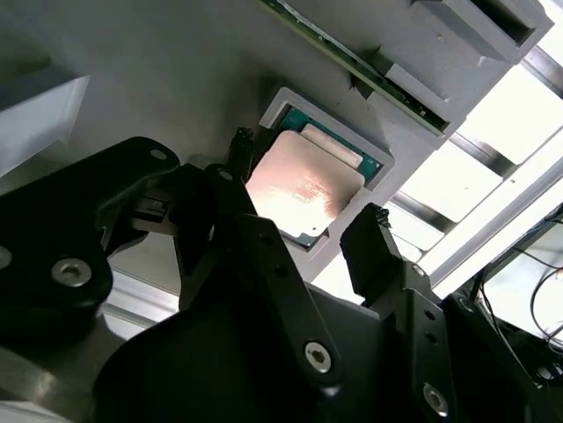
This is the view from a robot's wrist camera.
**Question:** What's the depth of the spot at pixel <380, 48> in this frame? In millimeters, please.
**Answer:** Its depth is about 131 mm.

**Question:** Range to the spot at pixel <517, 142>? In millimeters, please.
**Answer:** Close to 160 mm.

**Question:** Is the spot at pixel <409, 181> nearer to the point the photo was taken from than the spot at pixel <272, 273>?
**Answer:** No.

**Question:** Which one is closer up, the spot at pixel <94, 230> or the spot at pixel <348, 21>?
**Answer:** The spot at pixel <94, 230> sits closer.

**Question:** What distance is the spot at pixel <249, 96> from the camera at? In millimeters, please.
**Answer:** 143 mm or so.

